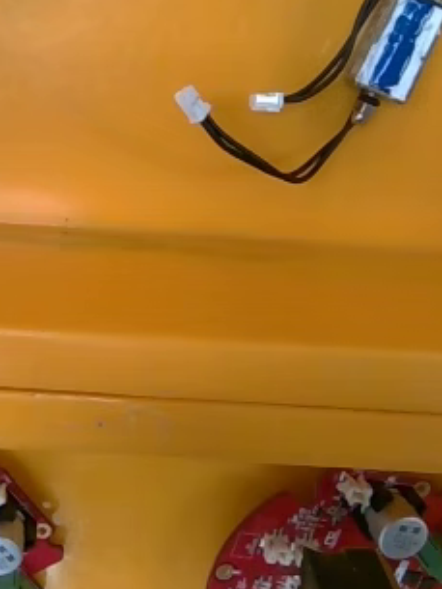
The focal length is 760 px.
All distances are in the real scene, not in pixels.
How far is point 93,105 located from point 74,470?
0.395 ft

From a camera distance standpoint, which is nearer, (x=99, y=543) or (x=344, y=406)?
(x=344, y=406)

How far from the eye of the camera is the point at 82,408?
0.583 ft

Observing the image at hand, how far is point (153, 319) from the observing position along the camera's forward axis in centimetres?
18.2

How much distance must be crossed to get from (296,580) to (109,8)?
0.191 meters

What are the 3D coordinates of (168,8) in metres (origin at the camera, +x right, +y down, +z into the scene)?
(-0.014, -0.080, 0.206)

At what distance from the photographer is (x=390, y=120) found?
0.225m

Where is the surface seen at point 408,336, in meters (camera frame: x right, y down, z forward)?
(0.044, 0.010, 0.188)

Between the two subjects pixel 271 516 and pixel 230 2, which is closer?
pixel 230 2

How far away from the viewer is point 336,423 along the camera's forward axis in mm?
186

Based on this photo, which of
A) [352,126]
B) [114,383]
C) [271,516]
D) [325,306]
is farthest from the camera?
[271,516]

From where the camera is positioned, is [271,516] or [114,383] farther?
[271,516]

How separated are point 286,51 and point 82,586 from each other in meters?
0.192

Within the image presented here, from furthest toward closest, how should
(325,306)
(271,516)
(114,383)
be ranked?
(271,516) > (325,306) > (114,383)

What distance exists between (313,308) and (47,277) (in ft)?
0.227

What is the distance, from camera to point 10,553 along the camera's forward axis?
0.773ft

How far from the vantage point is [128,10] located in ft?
0.674

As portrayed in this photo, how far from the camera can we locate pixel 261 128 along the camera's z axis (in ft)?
0.727

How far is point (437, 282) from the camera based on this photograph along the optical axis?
0.224 m

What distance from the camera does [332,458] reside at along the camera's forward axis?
189mm

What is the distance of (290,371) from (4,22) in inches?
4.85

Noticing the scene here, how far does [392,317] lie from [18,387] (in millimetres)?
94

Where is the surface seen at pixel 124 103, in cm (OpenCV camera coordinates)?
(-2.8, -5.5, 21.5)
